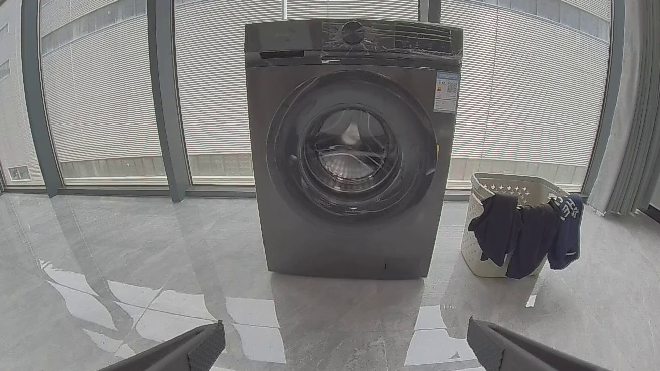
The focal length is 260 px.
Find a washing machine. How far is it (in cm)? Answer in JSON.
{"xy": [352, 105], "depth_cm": 67.1}
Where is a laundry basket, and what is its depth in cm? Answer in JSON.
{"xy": [533, 191], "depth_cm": 98.4}
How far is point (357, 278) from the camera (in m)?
0.923
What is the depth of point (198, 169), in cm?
159.7
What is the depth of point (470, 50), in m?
1.278
